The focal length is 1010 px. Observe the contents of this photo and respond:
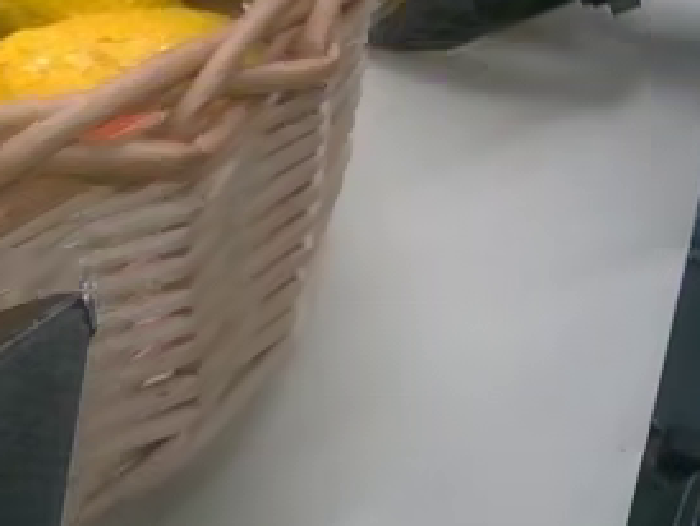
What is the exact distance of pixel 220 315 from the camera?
7.26 inches

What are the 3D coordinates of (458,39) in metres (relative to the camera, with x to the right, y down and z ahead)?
(0.035, -0.073, 0.331)

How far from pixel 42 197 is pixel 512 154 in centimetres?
19.3

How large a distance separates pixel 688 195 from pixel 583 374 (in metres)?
0.08

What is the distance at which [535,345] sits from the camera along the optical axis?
10.05 inches

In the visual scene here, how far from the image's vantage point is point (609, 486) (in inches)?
9.09

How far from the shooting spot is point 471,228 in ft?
0.92

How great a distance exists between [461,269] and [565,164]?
0.192 ft

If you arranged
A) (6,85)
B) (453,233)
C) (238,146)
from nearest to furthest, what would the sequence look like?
(238,146) → (6,85) → (453,233)

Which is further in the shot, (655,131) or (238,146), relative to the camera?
(655,131)

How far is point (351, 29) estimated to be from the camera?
7.00 inches

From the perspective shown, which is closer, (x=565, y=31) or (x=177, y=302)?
(x=177, y=302)

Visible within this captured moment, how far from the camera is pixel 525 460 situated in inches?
9.14

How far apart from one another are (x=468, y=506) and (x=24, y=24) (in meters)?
0.15

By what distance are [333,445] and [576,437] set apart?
0.191ft

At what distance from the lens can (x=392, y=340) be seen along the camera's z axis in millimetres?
248

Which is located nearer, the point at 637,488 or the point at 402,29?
the point at 637,488

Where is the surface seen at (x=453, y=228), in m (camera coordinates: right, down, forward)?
(0.028, -0.009, 0.279)

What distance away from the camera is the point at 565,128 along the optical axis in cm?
31.5

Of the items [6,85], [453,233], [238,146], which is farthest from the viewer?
[453,233]

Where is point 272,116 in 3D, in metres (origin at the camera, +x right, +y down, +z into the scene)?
(-0.012, -0.023, 0.159)

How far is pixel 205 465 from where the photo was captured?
0.707 feet
